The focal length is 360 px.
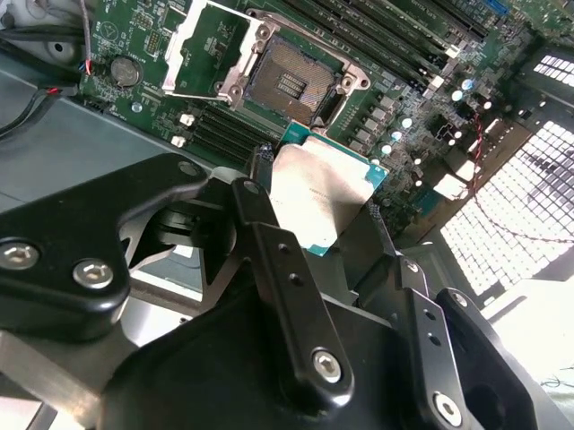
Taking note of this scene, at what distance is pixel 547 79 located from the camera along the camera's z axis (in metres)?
0.237

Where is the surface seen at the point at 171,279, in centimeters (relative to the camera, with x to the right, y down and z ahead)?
(-6.0, 3.6, 18.6)

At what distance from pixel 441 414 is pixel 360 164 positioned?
3.93 inches

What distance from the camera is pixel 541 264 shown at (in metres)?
0.208

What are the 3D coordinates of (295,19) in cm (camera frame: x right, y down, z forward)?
(0.7, -13.3, 24.3)

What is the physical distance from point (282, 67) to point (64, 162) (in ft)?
0.528

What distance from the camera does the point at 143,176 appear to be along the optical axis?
0.093 m

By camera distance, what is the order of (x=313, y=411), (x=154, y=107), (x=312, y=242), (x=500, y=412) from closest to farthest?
(x=313, y=411), (x=500, y=412), (x=312, y=242), (x=154, y=107)

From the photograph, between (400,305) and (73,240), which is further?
(400,305)

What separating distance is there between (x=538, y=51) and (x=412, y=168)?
12.0 centimetres

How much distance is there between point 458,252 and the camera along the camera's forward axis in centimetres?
27.1

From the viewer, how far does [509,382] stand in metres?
0.090

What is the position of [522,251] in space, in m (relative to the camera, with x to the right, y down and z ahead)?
(0.150, 0.025, 0.223)

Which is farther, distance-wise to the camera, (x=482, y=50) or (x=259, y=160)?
(x=482, y=50)

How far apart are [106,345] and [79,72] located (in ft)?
0.944

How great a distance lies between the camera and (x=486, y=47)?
0.829 ft

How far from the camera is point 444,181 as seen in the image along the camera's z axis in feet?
0.931

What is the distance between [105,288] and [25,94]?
0.871ft

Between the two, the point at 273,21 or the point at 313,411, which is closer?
the point at 313,411

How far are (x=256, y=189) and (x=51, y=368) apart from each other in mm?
72

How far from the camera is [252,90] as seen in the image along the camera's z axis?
26.9cm

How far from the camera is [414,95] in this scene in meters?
0.273

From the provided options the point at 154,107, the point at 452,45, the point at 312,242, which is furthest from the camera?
the point at 154,107
